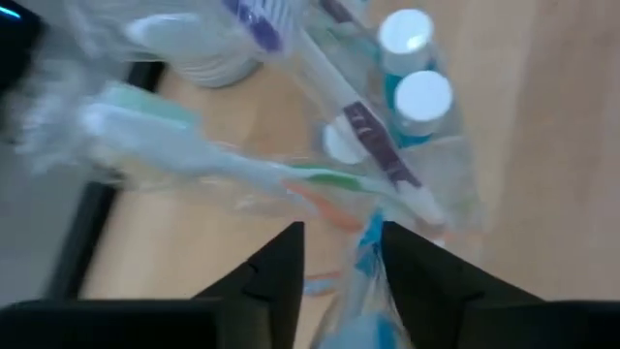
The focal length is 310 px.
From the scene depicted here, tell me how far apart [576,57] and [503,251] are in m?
0.133

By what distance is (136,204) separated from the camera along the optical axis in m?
0.280

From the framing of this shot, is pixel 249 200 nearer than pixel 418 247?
No

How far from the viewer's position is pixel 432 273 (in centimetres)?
7.0

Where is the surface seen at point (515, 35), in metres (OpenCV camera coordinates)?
(0.139, -0.097, 0.212)

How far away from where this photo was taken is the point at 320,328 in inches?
8.32

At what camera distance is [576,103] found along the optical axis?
193 mm

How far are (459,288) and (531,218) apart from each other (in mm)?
162

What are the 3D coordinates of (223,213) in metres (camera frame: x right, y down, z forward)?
(-0.072, 0.029, 0.252)

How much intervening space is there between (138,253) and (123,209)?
44 millimetres

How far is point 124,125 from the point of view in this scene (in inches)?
3.13

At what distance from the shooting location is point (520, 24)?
0.699ft

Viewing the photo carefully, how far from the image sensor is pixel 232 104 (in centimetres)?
27.1

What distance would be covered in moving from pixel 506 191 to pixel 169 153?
195 millimetres

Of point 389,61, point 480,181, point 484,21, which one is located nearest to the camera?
point 389,61

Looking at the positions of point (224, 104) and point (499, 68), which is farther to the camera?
point (224, 104)

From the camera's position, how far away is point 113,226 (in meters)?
0.283
